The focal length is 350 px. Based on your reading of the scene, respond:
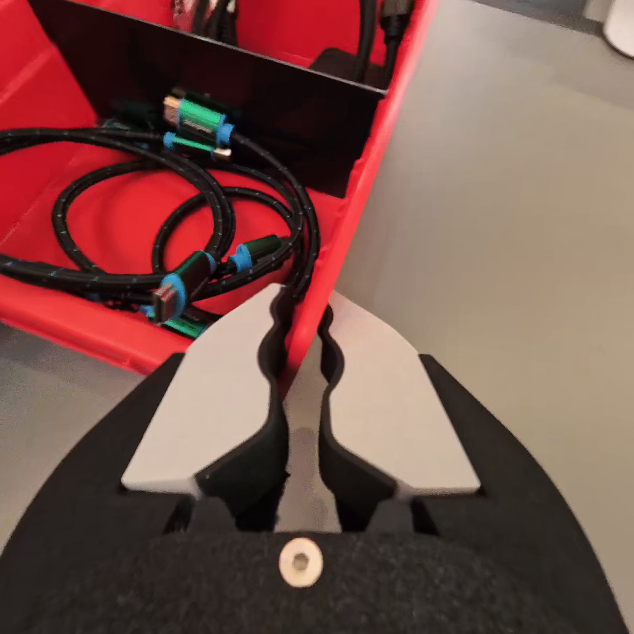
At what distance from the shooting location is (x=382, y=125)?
0.12 metres

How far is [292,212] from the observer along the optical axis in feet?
0.68

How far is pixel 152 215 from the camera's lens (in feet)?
0.73

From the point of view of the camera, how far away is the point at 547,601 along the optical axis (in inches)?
1.96

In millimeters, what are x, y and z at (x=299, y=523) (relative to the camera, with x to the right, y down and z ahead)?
(-8, 98, 163)

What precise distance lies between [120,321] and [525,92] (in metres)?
0.34

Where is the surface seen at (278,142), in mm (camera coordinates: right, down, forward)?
(-23, -104, 208)

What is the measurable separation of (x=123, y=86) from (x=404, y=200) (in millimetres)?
191

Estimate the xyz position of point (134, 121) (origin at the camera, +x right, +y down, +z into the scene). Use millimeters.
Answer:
(-123, -132, 233)

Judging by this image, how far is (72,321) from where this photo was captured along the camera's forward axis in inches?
5.36

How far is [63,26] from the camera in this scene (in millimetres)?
187

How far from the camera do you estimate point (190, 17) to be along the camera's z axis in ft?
0.78

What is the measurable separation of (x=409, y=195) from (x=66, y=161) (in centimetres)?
23.4

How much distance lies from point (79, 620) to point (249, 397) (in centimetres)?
4.4

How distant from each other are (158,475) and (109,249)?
7.54 inches

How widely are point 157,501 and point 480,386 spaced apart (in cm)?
17.9

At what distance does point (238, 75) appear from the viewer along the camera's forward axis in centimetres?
18.1

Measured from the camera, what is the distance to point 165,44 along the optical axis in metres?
0.18
